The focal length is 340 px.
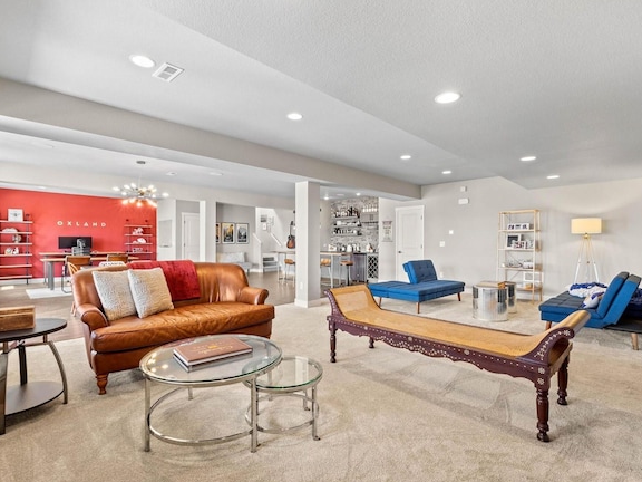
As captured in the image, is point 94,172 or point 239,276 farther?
point 94,172

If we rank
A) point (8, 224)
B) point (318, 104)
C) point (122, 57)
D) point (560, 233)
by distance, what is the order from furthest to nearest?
point (8, 224)
point (560, 233)
point (318, 104)
point (122, 57)

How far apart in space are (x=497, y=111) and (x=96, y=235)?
1104 cm

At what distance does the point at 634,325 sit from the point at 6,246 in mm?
12770

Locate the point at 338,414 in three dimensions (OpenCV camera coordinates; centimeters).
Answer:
(12, 117, 229)

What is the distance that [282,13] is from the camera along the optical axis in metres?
1.74

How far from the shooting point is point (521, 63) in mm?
2226

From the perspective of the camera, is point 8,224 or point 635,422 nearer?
point 635,422

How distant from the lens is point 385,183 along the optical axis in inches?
297

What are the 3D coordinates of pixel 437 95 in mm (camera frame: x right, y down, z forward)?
(900, -1121, 2676)

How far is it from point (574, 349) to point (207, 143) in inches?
194

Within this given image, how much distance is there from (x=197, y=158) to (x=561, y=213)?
6775 millimetres

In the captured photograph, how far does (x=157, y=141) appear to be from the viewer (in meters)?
4.00

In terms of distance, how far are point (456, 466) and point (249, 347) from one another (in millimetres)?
1361

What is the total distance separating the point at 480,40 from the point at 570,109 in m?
1.57

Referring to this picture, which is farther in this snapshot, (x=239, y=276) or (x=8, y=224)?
(x=8, y=224)

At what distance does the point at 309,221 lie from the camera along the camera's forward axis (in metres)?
6.30

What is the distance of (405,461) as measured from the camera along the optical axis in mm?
1799

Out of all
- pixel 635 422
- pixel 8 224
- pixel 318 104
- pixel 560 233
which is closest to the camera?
pixel 635 422

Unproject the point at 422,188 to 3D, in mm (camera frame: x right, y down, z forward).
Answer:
(2541, -1313, 8583)

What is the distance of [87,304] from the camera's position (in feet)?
9.92

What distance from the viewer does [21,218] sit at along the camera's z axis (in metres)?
9.02

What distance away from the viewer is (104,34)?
2.36 meters
